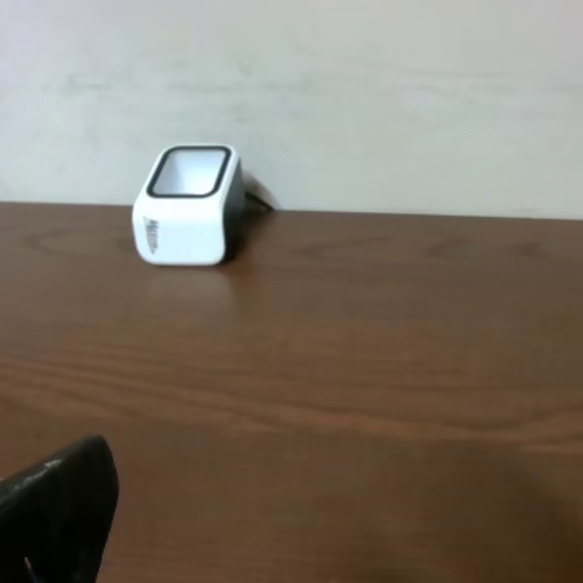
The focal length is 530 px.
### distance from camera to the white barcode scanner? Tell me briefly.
It's 19.0 in away.

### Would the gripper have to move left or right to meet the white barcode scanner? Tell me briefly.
Confirmed: left.

